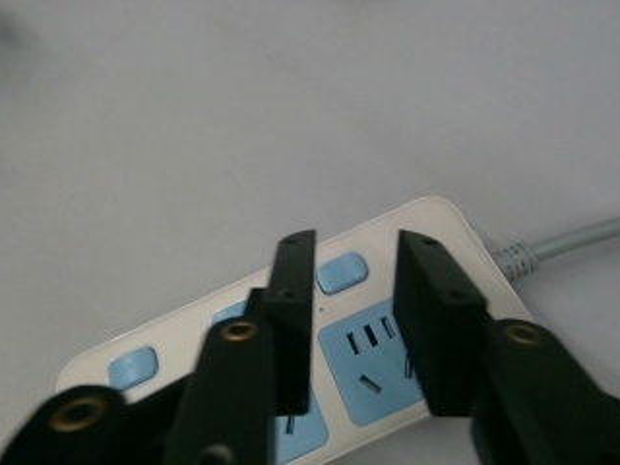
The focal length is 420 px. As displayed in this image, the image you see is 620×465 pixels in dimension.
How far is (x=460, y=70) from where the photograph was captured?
0.701 ft

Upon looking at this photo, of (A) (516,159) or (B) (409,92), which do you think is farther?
(B) (409,92)

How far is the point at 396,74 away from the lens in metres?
0.22

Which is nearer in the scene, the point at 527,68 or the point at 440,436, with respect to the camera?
the point at 440,436

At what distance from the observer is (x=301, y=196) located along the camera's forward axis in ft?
0.67

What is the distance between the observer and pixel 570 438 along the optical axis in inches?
1.88

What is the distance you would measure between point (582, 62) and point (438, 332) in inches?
7.58

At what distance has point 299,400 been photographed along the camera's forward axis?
0.263 ft

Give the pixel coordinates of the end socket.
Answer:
[376,372]

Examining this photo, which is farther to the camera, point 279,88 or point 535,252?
point 279,88

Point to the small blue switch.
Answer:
(341, 272)

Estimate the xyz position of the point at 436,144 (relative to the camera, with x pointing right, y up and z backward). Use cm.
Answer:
(6.0, 4.2, -19.9)

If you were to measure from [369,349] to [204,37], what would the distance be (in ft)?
0.75

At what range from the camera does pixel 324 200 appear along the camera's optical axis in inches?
7.86

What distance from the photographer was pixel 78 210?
231 millimetres

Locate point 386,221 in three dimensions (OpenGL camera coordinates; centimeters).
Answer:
(2.9, 0.4, -15.7)

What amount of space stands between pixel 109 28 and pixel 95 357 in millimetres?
245

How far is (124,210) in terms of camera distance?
224 millimetres

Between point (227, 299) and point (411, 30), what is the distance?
17.9cm
